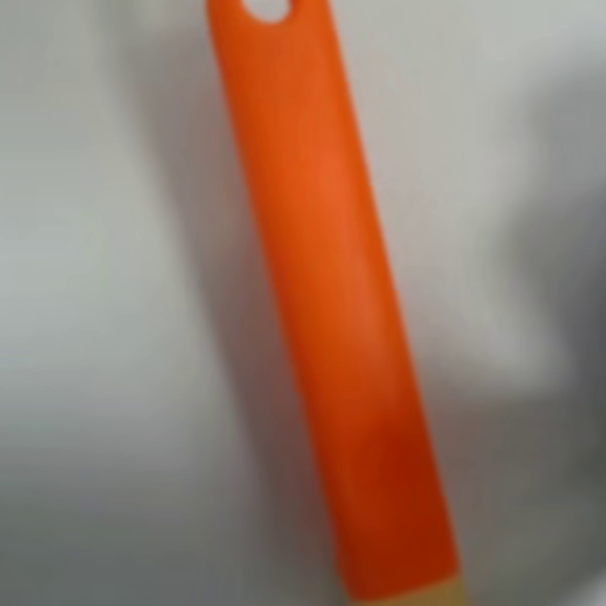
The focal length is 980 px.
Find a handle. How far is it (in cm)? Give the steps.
Position in the image: (327, 314)
Edge pixels: (278, 314), (393, 287)
Span in pixels = √((393 − 278)² + (314 − 287)²) = 118 px
Real span ≈ 1.4 cm
Distance = focal length × real span ÷ span in pixels = 980 × 1.4 ÷ 118 = 11.6 cm
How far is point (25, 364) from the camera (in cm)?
12.2
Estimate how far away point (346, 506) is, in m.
0.115
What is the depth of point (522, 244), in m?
0.127
